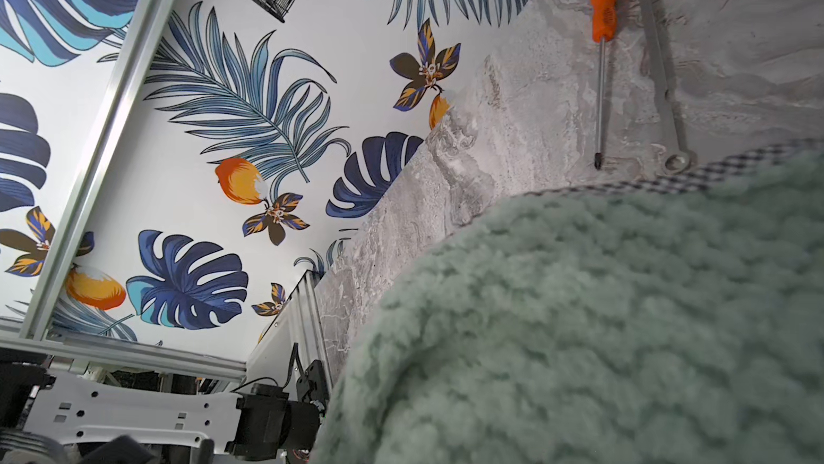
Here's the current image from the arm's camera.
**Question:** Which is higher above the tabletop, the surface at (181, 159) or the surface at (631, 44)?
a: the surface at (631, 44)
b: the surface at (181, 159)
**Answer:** b

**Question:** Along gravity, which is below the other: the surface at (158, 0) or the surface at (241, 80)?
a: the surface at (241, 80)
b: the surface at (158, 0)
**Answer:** a

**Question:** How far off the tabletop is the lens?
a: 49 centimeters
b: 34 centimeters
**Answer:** b

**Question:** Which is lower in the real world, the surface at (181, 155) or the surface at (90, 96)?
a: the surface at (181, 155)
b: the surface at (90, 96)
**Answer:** a

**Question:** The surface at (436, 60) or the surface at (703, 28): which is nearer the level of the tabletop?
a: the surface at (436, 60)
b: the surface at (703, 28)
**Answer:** b

